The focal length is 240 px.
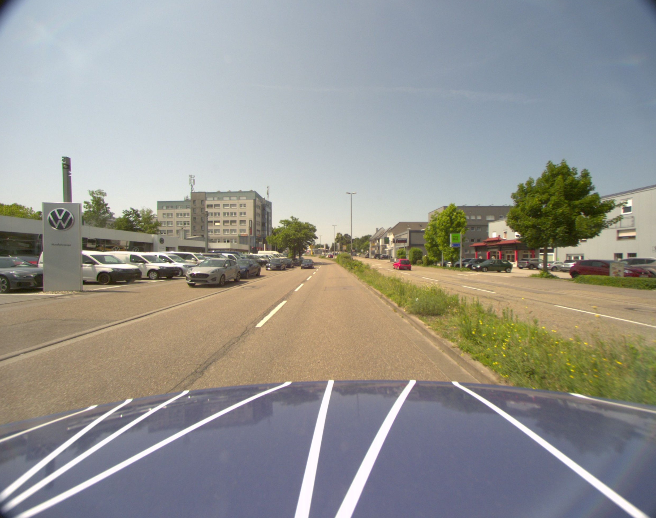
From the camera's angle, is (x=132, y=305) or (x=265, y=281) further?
(x=265, y=281)

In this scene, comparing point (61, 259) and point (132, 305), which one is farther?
point (61, 259)

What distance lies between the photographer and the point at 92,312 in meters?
7.59

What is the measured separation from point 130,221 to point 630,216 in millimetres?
106940

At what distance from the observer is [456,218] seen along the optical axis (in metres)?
27.6

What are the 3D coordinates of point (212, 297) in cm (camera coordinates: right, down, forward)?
(-514, 172, 1085)

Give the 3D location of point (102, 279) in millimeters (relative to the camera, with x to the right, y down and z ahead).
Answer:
(-11711, 1080, 12714)

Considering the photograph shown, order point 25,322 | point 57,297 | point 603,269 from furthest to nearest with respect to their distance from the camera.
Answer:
point 603,269 > point 57,297 > point 25,322

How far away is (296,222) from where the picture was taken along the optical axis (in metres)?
48.4

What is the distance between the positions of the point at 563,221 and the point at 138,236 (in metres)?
40.9

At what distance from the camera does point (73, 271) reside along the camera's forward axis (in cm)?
1020

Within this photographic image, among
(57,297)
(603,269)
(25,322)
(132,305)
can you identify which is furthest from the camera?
(603,269)

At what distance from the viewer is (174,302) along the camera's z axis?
367 inches

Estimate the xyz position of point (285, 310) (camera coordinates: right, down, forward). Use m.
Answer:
(-1.37, 1.66, 7.80)

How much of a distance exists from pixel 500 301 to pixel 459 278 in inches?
442

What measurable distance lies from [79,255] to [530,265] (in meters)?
44.8

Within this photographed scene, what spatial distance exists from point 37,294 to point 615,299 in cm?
2409

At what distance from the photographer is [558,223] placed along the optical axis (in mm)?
14279

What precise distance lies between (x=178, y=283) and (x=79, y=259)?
5159 mm

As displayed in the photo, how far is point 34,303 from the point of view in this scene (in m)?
8.56

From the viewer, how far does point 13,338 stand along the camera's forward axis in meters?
5.26

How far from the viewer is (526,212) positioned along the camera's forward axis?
1554 cm
